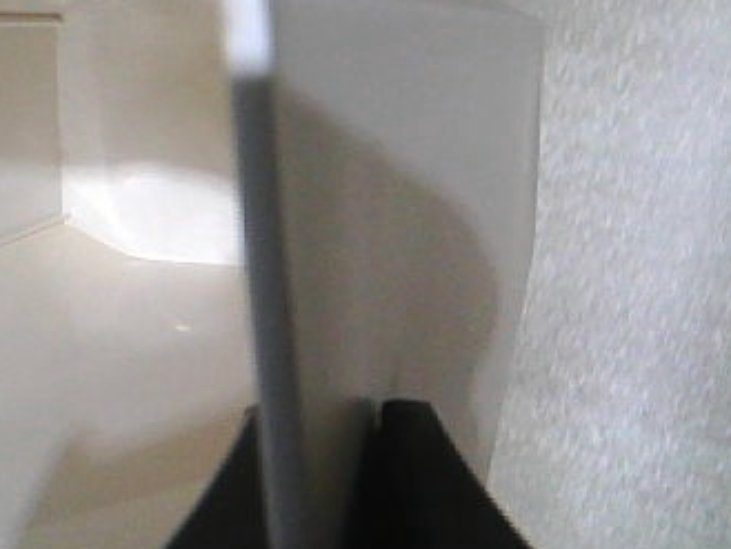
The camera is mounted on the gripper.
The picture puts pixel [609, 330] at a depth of 827 mm.
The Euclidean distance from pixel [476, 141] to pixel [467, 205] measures 12 mm.
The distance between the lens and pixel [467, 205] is 173 mm.
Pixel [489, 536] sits 89 mm from the camera.
